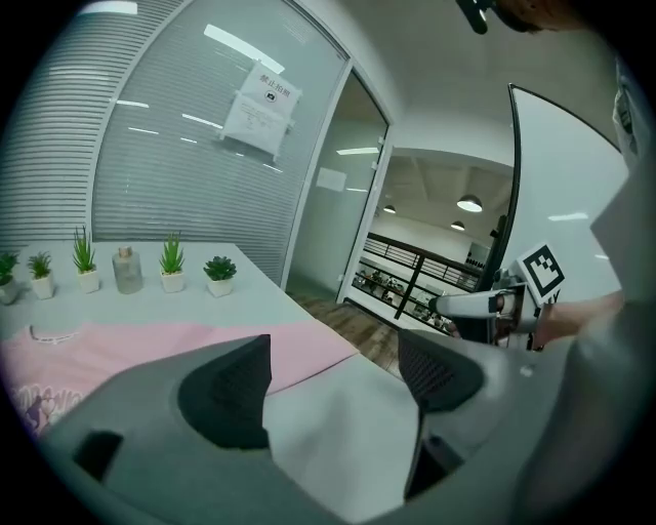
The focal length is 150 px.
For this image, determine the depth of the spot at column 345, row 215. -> 164cm
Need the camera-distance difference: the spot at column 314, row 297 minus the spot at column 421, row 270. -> 25cm
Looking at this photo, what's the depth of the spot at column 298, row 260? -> 146cm
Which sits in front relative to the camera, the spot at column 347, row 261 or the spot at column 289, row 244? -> The spot at column 289, row 244
